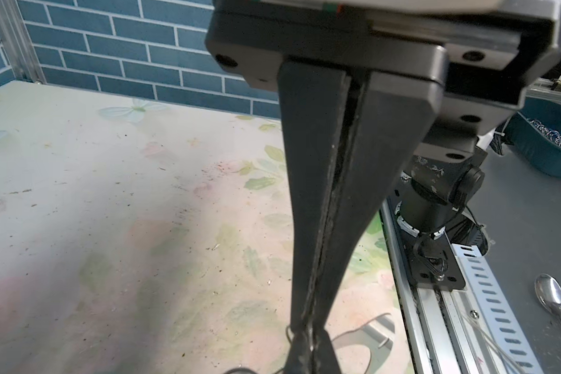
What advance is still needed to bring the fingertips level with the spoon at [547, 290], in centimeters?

Roughly 20.2 cm.

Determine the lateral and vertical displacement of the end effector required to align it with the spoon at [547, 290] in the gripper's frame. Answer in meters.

Move 0.294 m to the right and 0.210 m down.

